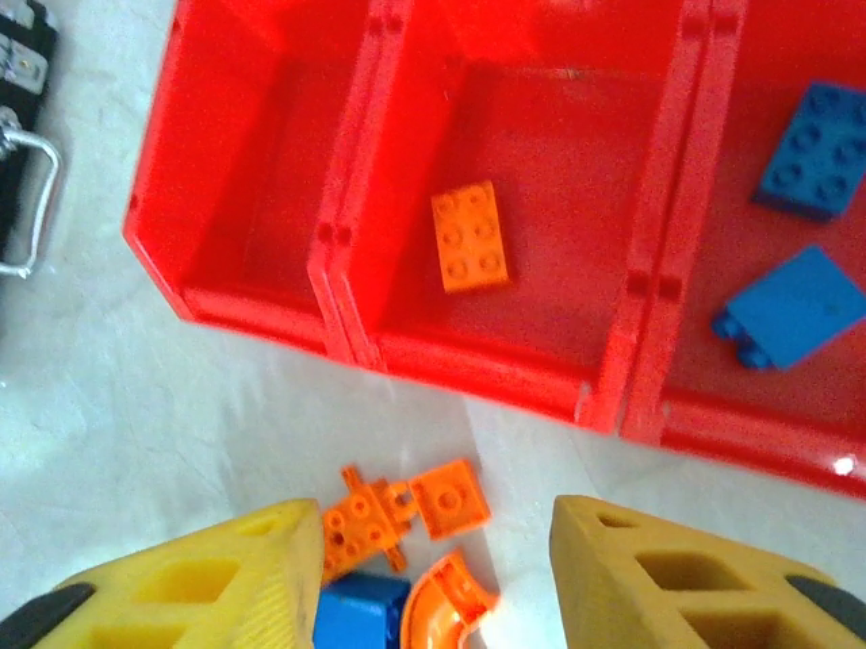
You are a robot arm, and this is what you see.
Which horizontal direction in the camera image points from the blue brick @ 813,176 toward the orange lego @ 464,212: right or left? left
Is the orange lego @ 464,212's pixel column index in the image lower than the blue brick @ 813,176's? yes
